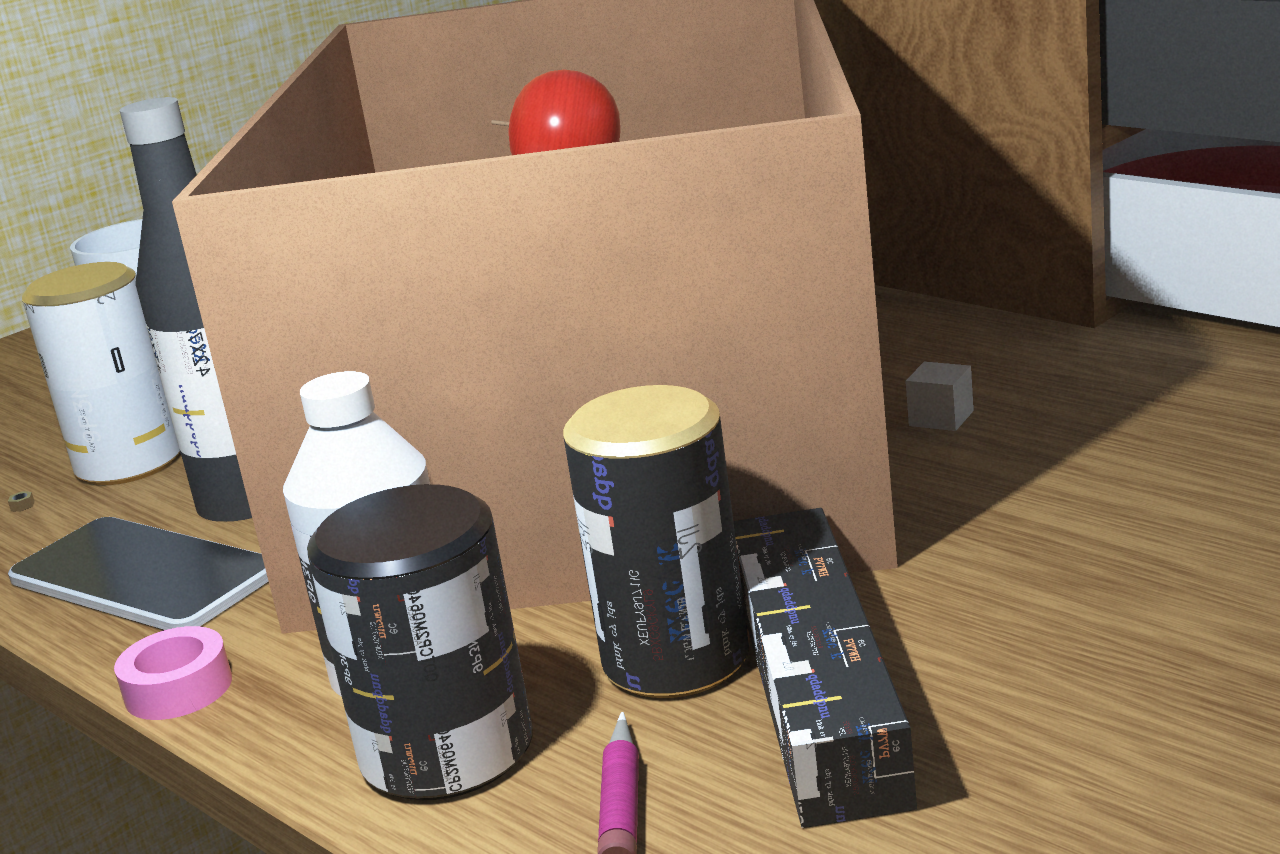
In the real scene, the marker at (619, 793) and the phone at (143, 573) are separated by 35 cm, point to point.
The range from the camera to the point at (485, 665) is 67 cm.
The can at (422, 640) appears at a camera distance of 65 cm.
